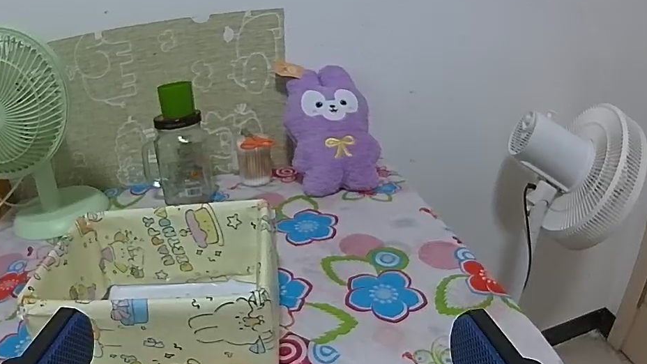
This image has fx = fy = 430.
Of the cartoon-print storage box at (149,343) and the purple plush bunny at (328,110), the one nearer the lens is the cartoon-print storage box.
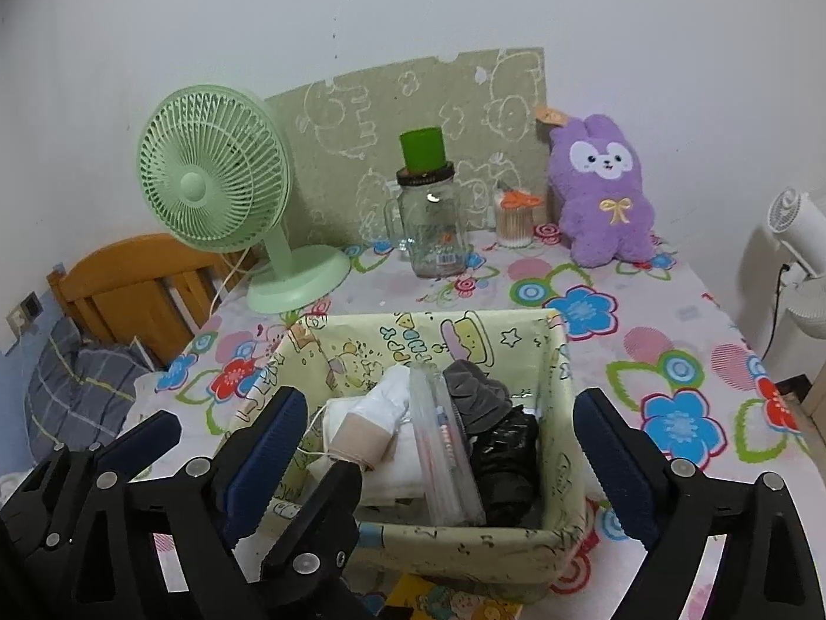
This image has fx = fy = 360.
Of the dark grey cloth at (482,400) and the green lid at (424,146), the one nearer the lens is the dark grey cloth.
